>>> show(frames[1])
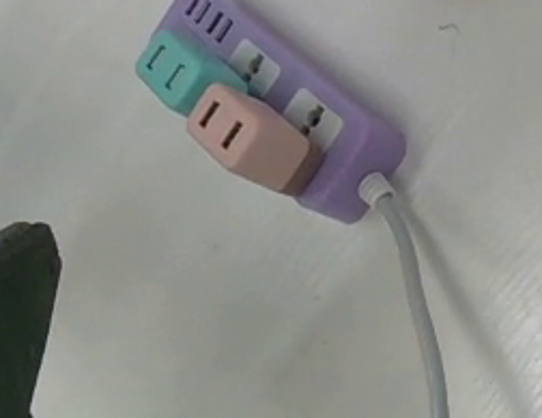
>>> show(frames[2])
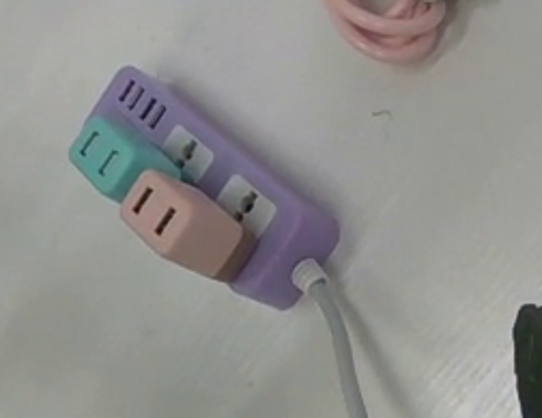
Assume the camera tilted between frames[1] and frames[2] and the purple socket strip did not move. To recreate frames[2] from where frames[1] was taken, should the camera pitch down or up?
Up.
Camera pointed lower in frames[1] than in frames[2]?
Yes.
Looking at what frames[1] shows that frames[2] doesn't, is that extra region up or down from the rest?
Down.
